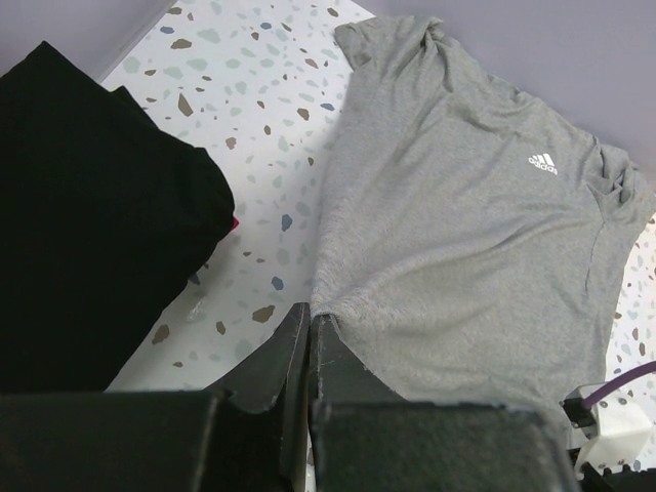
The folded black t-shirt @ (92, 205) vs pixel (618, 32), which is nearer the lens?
The folded black t-shirt @ (92, 205).

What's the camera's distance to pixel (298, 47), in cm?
Around 55.8 centimeters.

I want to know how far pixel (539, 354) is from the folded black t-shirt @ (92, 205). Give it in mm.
Around 529 millimeters.

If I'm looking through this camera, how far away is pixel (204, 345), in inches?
Around 15.3 inches.

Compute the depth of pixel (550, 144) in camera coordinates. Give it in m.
Around 0.668 meters.

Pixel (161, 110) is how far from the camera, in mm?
Around 458 millimeters.

